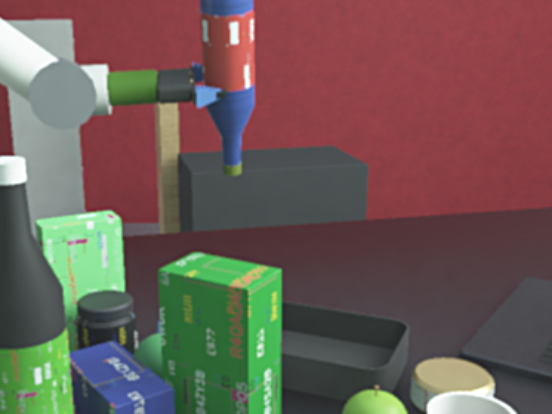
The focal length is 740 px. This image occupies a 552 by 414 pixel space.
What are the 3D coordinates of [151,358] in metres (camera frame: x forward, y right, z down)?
(0.789, -0.135, 0.165)

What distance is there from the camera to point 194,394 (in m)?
0.706

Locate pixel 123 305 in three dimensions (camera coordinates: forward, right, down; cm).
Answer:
(80.4, -16.9, 10.9)

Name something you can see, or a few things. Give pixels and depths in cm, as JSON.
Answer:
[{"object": "box", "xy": [122, 404], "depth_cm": 66.1}, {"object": "bottle", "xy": [21, 340], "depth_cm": 59.0}]

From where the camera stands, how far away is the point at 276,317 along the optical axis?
701mm

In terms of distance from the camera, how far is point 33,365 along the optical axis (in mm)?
599

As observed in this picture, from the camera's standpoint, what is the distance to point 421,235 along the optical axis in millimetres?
1411

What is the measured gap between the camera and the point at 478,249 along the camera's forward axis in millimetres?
1337

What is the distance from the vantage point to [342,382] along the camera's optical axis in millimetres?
810

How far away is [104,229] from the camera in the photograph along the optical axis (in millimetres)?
850

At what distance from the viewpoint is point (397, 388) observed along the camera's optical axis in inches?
33.25
